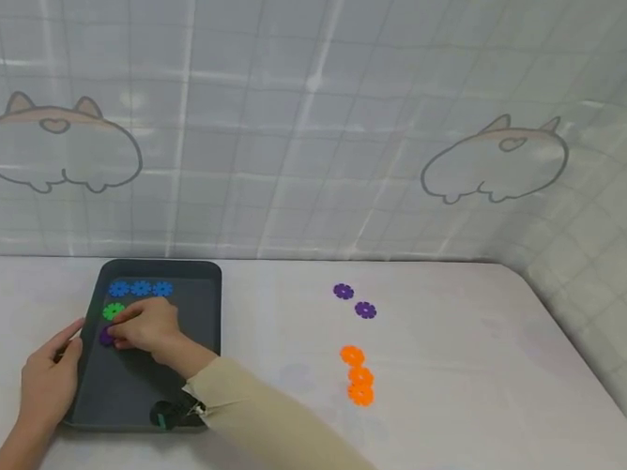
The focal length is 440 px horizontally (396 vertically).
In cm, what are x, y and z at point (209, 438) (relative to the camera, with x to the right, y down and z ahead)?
(-12.3, 26.3, 52.2)

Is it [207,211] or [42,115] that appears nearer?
[42,115]

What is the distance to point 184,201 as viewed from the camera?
63.0 centimetres

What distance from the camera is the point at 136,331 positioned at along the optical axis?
511 millimetres

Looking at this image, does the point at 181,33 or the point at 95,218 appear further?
the point at 95,218

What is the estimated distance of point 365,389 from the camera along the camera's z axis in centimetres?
61.6

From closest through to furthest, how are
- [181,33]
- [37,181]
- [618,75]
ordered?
[181,33] → [37,181] → [618,75]

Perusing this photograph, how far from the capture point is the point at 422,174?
2.229ft

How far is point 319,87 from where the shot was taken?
20.83 inches

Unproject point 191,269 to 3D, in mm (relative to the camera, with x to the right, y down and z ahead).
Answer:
(-192, 62, 673)

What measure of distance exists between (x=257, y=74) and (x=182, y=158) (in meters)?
0.16

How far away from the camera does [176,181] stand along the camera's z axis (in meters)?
0.60

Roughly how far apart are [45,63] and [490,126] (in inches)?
22.47

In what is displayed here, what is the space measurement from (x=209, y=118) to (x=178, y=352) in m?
0.32

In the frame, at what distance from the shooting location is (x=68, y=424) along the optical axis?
48.8 centimetres

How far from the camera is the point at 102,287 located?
0.62 m

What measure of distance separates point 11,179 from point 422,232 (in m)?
0.65

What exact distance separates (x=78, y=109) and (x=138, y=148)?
0.09 m

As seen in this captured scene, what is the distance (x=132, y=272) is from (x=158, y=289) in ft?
0.17

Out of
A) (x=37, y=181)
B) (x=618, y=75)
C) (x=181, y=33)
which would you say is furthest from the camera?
(x=618, y=75)

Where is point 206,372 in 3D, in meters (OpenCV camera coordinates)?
(-0.115, 0.162, 0.465)

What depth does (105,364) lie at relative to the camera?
1.822ft
